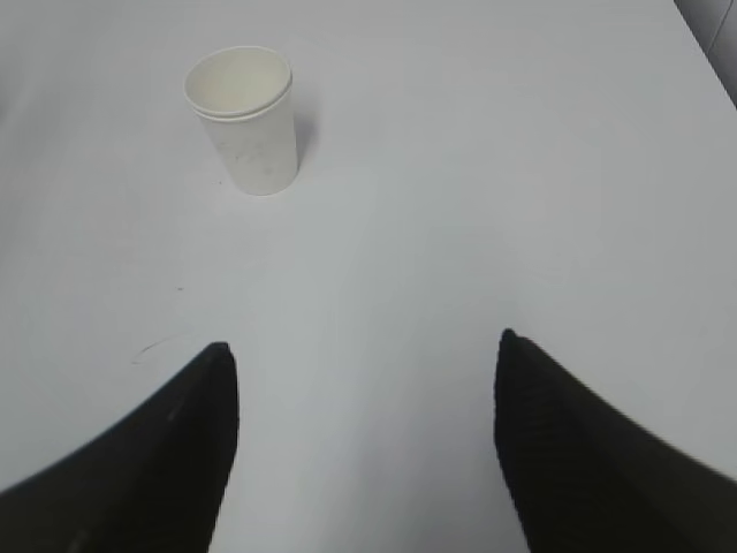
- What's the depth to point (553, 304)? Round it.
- 36cm
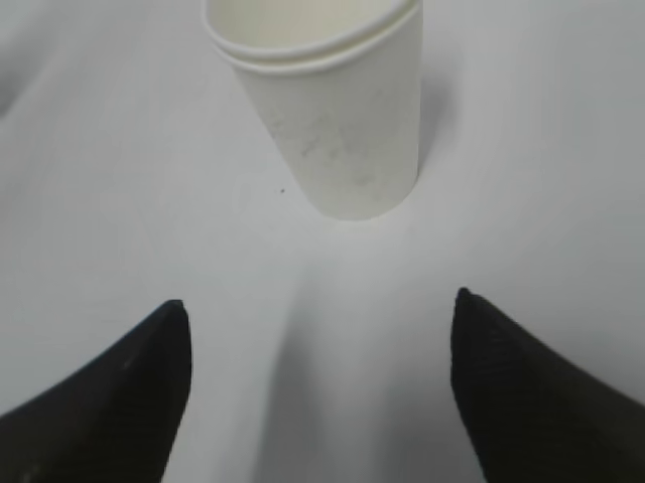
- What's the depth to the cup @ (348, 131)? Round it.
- 16cm
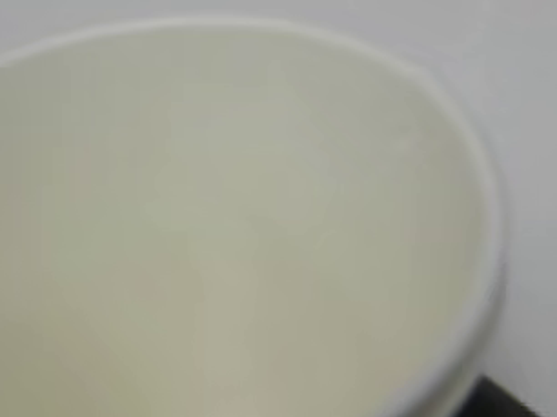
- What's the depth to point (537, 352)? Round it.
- 18cm
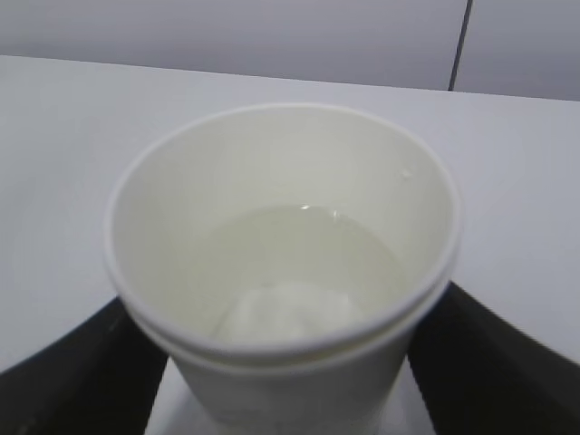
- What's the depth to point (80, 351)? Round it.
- 8cm
